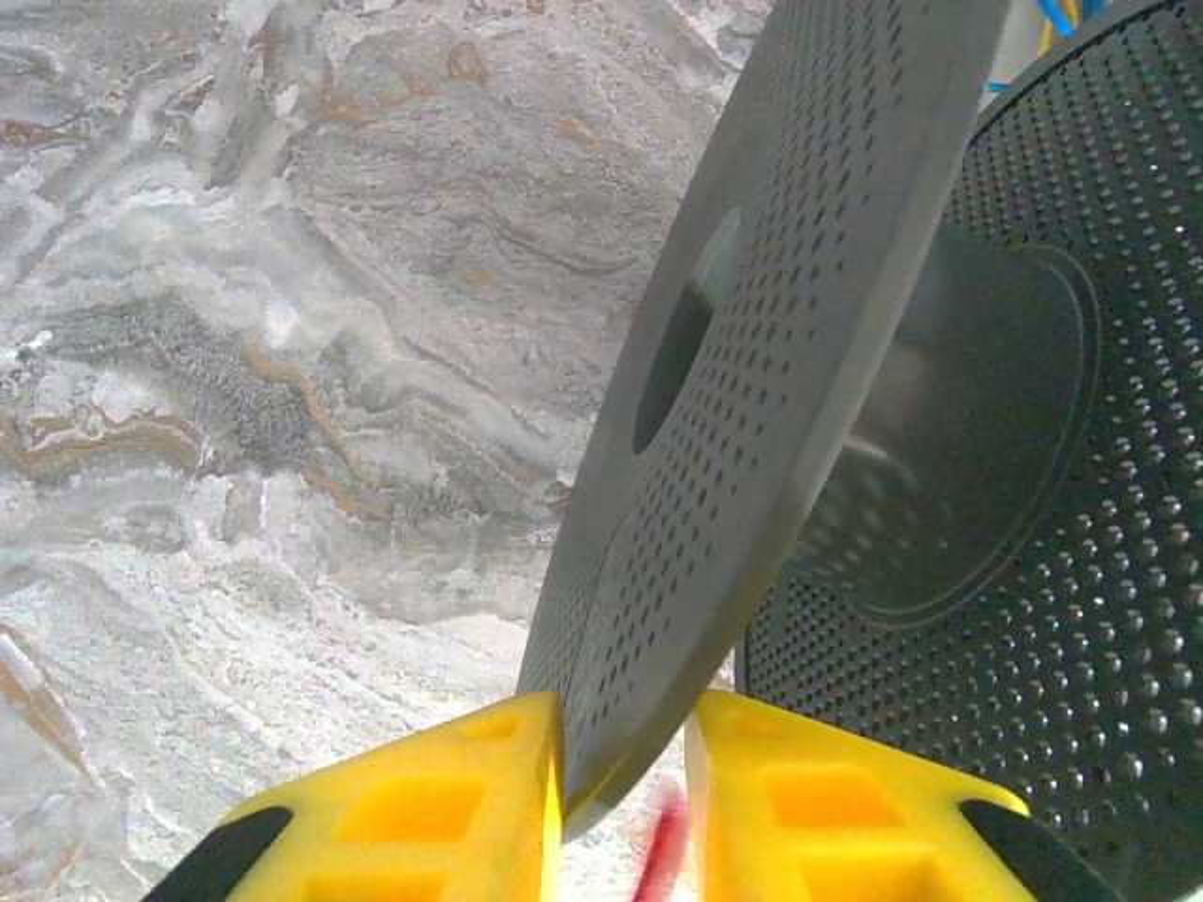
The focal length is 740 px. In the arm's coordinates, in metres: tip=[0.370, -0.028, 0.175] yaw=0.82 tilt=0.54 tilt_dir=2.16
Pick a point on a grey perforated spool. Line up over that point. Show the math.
Grey perforated spool: pixel (841, 136)
Where the gripper would land: (621, 729)
Gap right in the picture ≈ 0.024 m
Gap up in the picture ≈ 0.071 m
Picture right, in the arm's axes = (cos(yaw), sin(yaw)) = (cos(0.82), sin(0.82)) = (0.682, 0.731)
Picture up, in the arm's axes = (-sin(yaw), cos(yaw)) = (-0.731, 0.682)
Move = gap right × picture right + gap up × picture up = 0.024 × (0.682, 0.731) + 0.071 × (-0.731, 0.682) = (-0.036, 0.066) m
New position = tip + move = (0.370, -0.028) + (-0.036, 0.066) = (0.334, 0.038) m
Distance to move = √((-0.036)² + 0.066²) = 0.075 m
Lined up already (within 0.02 m)? 0.075 ≥ 0.02, so no
